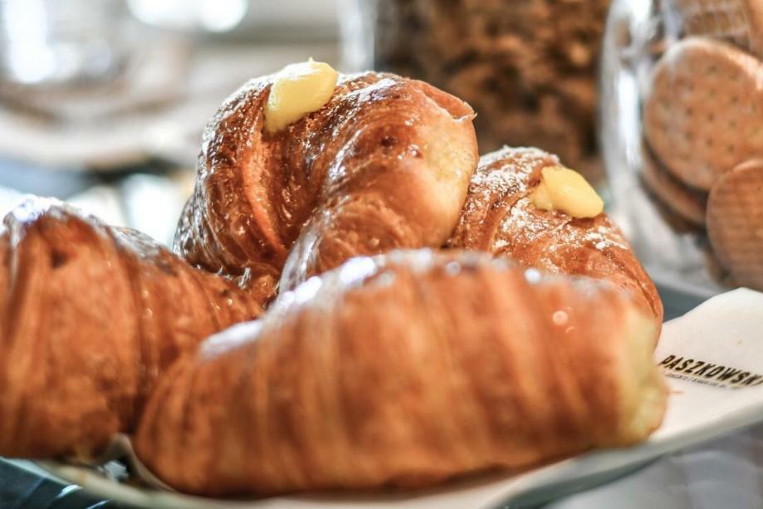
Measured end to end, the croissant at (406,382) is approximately 5.6 inches.
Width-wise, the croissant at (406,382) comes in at 2.5 inches.
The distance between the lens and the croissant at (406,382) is 19.0 inches.
